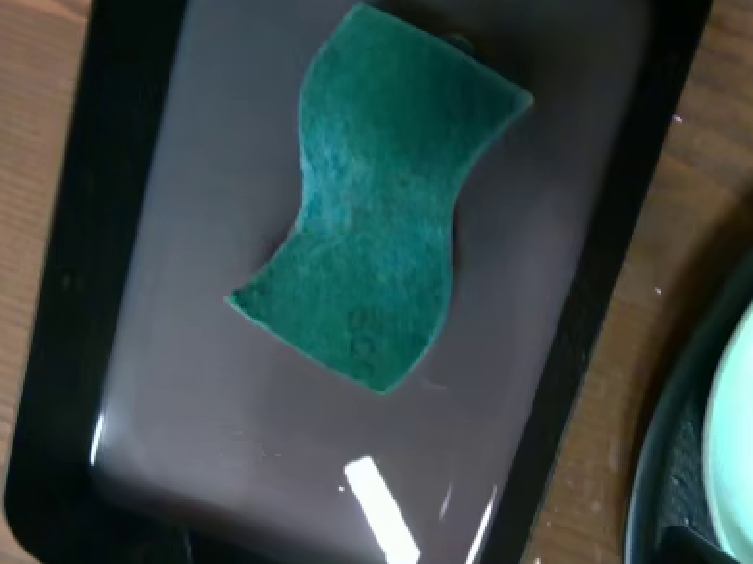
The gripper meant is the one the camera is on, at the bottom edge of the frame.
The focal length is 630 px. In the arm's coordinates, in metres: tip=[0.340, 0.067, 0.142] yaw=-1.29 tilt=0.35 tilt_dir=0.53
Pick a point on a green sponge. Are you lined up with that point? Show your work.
Green sponge: pixel (376, 201)
Going straight down, the gripper lands at: (452, 377)
Error right in the picture: about -0.025 m
Error up in the picture: about 0.064 m
Picture right, in the arm's axes = (cos(yaw), sin(yaw)) = (cos(-1.29), sin(-1.29)) = (0.277, -0.961)
Picture up, in the arm's axes = (-sin(yaw), cos(yaw)) = (0.961, 0.277)
Move = error right * picture right + error up * picture up = -0.025 * (0.277, -0.961) + 0.064 * (0.961, 0.277) = (0.055, 0.042) m
Target = tip + move = (0.340, 0.067) + (0.055, 0.042) = (0.395, 0.109) m
Distance to move = sqrt(0.055^2 + 0.042^2) = 0.069 m
Lined up (within 0.02 m)? 0.069 >= 0.02, so no
